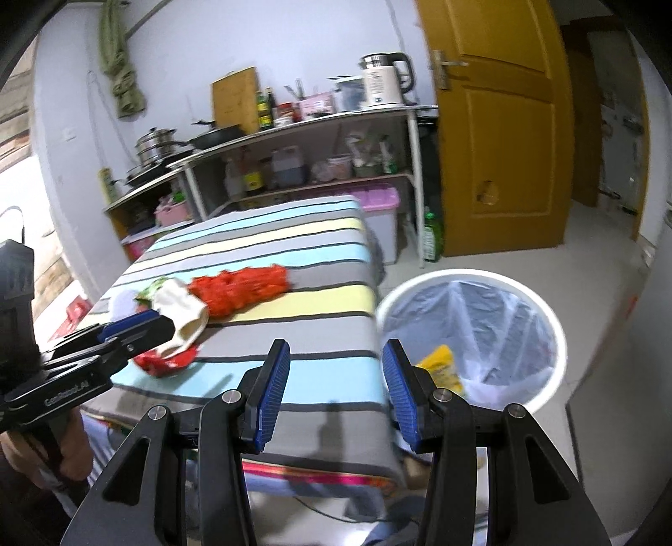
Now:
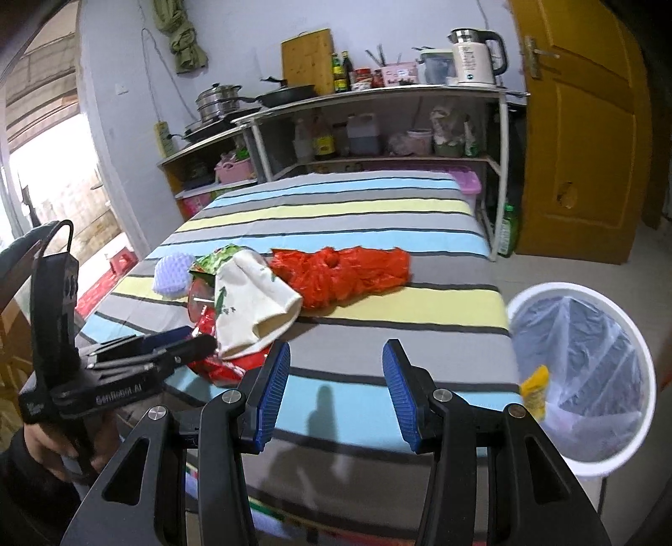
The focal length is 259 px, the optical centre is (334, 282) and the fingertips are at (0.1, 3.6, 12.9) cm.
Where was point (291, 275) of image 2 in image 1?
[200, 293]
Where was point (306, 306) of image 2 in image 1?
[213, 314]
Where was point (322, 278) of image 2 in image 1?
[221, 292]
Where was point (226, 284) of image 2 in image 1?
[160, 305]
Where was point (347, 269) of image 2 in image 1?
[238, 284]
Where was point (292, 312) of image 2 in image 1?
[202, 317]
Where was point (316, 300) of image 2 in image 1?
[219, 309]
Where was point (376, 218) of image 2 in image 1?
[276, 244]
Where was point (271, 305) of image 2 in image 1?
[189, 315]
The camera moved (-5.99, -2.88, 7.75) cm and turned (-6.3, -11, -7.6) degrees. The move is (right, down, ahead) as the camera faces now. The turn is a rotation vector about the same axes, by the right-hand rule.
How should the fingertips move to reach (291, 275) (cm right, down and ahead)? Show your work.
Same point in image 1: (200, 293)
Lens distortion: too large to triangulate
Depth by eye ~ 20.5 cm
Right of the camera = (x - centre x) * depth / focal length = (291 - 334) * 20.5 / 259 = -3.4 cm
Down from the camera = (y - centre y) * depth / focal length = (275 - 282) * 20.5 / 259 = -0.6 cm
Offset = (right, down, depth) - fingertips = (-3.4, -0.6, 20.5) - (0.1, 3.6, 12.9) = (-3.5, -4.2, 7.6) cm
Would closing now pinch that exact spot? no
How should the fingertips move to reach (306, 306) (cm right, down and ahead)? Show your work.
Same point in image 1: (213, 314)
Lens distortion: too large to triangulate
Depth by eye ~ 20.7 cm
Right of the camera = (x - centre x) * depth / focal length = (306 - 334) * 20.7 / 259 = -2.2 cm
Down from the camera = (y - centre y) * depth / focal length = (306 - 282) * 20.7 / 259 = 1.9 cm
Offset = (right, down, depth) - fingertips = (-2.2, 1.9, 20.7) - (0.1, 3.6, 12.9) = (-2.3, -1.7, 7.8) cm
Would closing now pinch that exact spot? no
